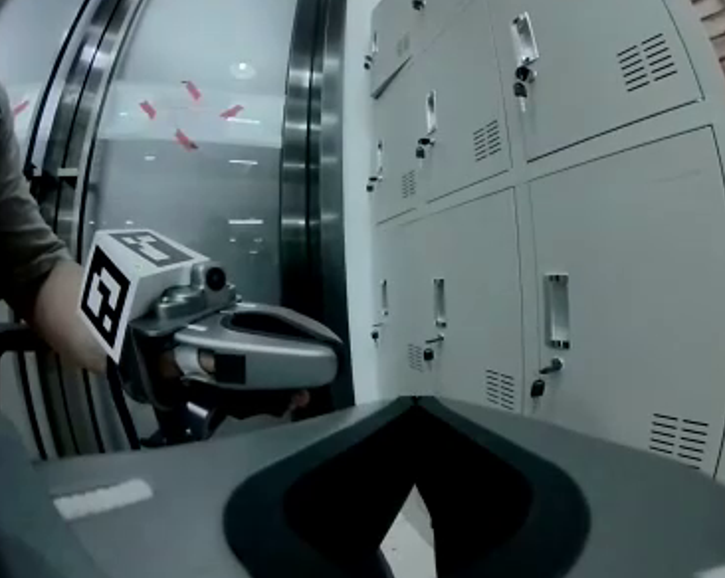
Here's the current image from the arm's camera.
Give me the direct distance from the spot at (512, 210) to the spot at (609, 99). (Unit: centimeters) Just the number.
22.1

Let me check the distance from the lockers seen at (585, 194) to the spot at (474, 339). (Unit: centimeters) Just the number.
32.8

